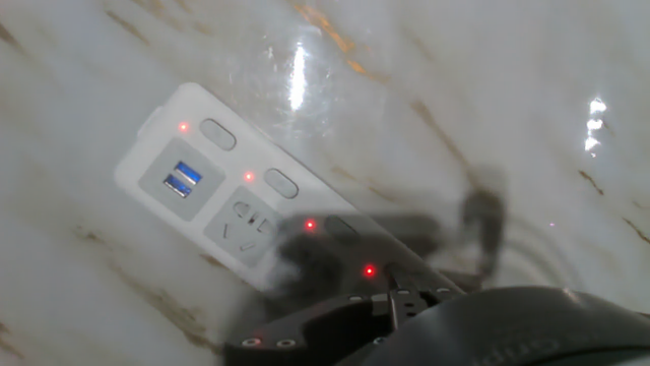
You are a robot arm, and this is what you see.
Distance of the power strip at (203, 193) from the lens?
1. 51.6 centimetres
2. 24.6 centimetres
2
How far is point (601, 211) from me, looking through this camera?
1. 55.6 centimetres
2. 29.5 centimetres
2
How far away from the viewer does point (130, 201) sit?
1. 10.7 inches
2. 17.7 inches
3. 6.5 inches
1
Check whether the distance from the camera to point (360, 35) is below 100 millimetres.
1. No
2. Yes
1
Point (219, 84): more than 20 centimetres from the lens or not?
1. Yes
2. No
1
